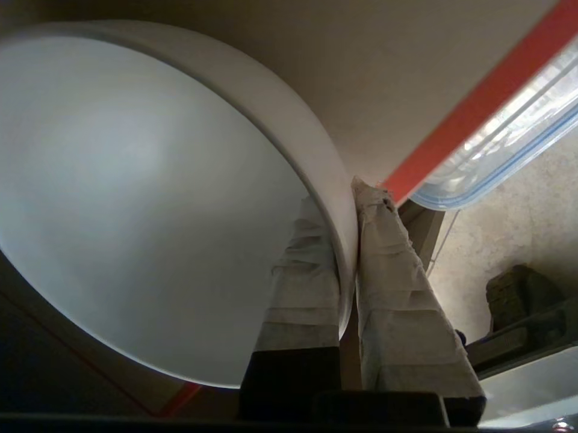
am i right that the point at (492,269) is further from camera than the point at (546,169)
(Y/N)
=> Y
For this image, is the camera closer to the point at (560,367) or not, when compared with the point at (577,244)? (Y/N)
=> Y
Could you estimate how far the point at (541,237) is from the camera? Reply in plain English.
=> Its depth is about 23.2 inches.
Which object lies further away from the lens, the point at (489,214) or the point at (558,364)? Reply in plain English.
=> The point at (489,214), it's more distant.
